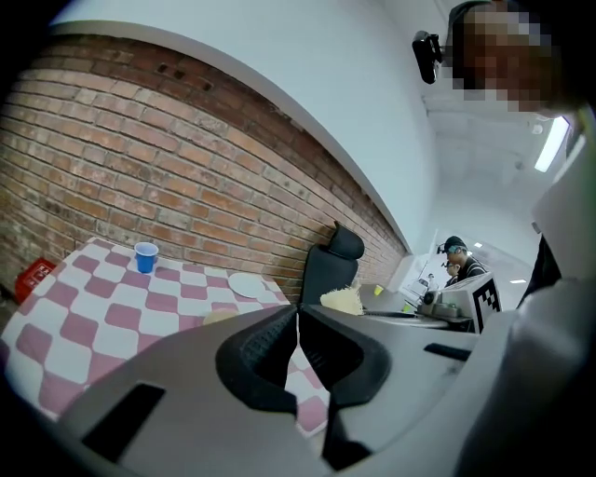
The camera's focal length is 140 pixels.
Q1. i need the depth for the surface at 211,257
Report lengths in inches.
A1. Approx. 21.2 in.

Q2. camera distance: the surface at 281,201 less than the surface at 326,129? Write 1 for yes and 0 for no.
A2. 0

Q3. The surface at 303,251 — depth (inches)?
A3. Approx. 31.8 in.

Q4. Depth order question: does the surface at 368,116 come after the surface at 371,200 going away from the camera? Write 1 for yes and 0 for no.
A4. 0

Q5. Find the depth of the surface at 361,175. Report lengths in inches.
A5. Approx. 26.4 in.

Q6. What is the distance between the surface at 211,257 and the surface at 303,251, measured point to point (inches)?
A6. Approx. 18.7 in.

